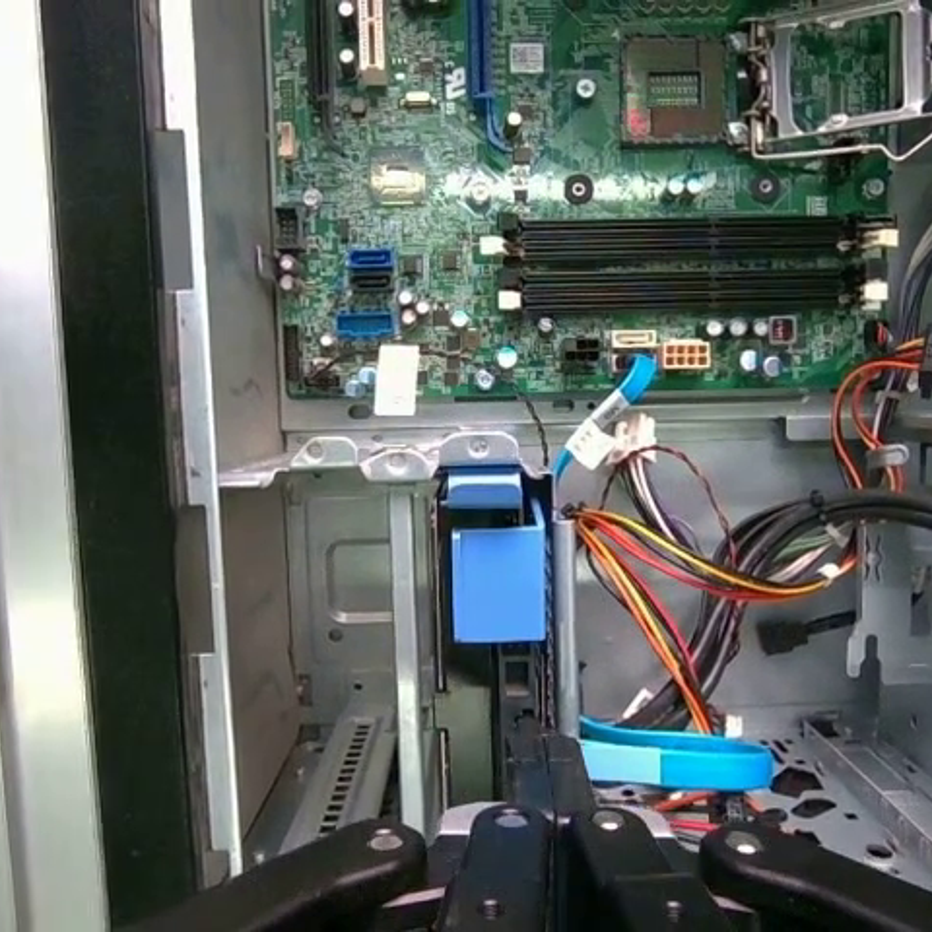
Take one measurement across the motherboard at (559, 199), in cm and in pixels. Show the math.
Physical span ~ 24.3 cm
Opposite edges: (274, 199), (886, 199)
Apparent span = 886 - 274 = 612 px
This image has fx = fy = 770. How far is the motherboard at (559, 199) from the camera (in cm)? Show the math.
Distance from the camera = focal length * physical span / apparent span = 770 * 24.3 / 612 = 30.6 cm
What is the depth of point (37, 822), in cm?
34.0
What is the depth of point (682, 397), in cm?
31.8
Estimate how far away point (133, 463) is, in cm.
15.4
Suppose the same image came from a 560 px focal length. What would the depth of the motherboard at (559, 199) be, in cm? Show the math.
Distance from the camera = focal length * physical span / apparent span = 560 * 24.3 / 612 = 22.2 cm
